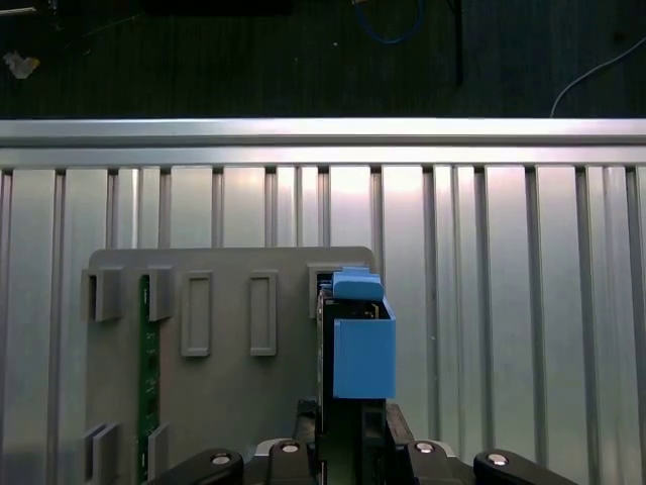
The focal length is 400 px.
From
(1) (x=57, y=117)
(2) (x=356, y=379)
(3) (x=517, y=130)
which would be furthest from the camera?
(1) (x=57, y=117)

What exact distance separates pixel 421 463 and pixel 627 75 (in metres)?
1.48

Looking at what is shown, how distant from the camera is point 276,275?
279 millimetres

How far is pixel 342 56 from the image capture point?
1.14 metres

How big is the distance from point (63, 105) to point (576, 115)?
1476 millimetres

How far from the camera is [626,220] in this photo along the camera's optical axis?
0.996 ft

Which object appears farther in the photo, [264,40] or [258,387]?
[264,40]

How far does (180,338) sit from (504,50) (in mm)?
1249

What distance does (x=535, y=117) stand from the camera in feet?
3.62

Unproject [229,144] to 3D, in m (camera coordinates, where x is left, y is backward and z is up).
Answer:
(0.071, -0.303, 0.078)

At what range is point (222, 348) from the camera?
0.28m

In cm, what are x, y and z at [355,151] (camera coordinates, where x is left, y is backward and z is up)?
(-2.5, -30.1, 7.3)

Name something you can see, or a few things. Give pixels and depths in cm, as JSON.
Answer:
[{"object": "green memory stick", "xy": [148, 383], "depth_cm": 26.5}]

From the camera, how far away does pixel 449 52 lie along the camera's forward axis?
1147mm

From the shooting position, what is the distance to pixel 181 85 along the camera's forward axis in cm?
113.0

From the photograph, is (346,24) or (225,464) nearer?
(225,464)

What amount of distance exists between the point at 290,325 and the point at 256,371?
4.0cm

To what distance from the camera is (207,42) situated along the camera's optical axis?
1.14 meters
